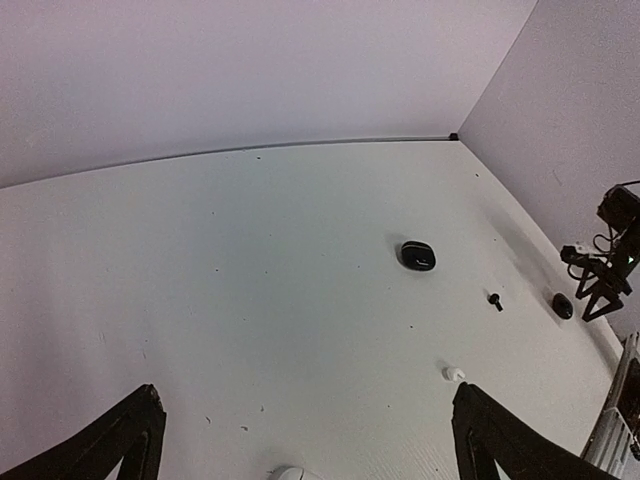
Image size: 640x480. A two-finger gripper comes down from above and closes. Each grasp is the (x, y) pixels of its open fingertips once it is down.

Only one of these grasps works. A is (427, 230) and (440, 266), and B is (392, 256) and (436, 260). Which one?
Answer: B

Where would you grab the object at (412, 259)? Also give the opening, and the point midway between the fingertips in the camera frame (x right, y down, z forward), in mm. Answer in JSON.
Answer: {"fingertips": [[400, 241], [434, 272]], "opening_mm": 69, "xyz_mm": [159, 34, 491]}

